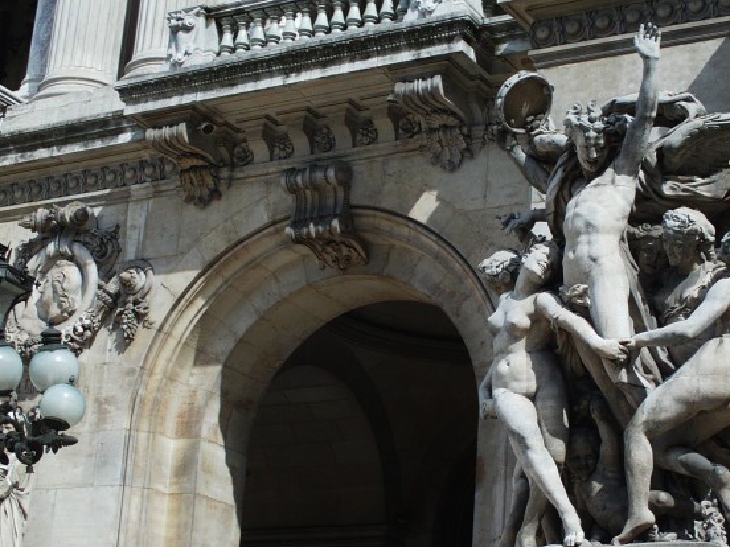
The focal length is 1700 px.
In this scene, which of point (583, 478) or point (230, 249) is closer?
point (583, 478)

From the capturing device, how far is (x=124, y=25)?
1993 centimetres

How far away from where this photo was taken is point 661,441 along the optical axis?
38.9 ft

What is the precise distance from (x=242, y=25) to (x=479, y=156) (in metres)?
3.15

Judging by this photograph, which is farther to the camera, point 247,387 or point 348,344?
point 348,344

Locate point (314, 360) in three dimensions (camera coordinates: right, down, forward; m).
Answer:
(-0.67, 1.14, 22.33)

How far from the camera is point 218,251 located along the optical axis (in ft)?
56.6

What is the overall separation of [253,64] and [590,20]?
355cm

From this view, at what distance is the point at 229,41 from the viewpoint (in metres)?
17.5

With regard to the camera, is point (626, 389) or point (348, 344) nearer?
point (626, 389)

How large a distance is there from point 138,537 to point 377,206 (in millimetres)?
4004

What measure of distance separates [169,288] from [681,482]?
7000 millimetres

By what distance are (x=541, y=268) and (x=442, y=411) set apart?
11.0 metres

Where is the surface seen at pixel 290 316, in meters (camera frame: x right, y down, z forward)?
(-0.78, 0.45, 17.67)

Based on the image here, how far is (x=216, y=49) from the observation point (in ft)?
57.4

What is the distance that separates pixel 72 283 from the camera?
17810mm

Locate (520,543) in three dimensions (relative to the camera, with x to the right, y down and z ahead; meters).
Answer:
(1.09, 1.89, 11.82)

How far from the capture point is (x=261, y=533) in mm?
23656

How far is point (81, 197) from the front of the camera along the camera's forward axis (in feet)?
60.5

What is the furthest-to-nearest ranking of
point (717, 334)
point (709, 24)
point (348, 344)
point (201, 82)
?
point (348, 344), point (201, 82), point (709, 24), point (717, 334)

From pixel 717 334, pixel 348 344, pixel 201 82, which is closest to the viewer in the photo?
pixel 717 334

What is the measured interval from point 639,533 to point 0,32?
63.3 feet

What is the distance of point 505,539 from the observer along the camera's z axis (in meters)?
12.1
